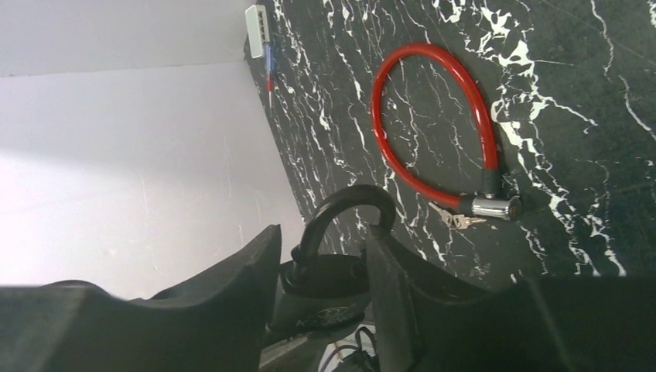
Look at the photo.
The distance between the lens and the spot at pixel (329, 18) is 528 mm.
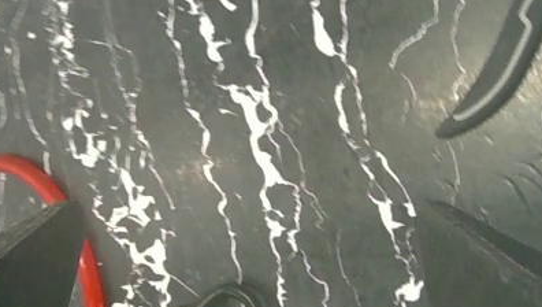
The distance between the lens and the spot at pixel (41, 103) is 419 mm.
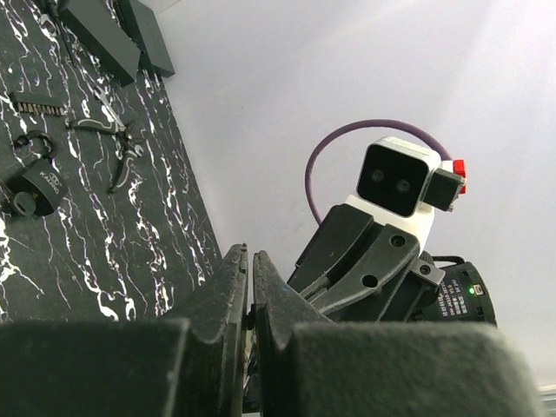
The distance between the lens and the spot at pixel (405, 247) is 218 mm.
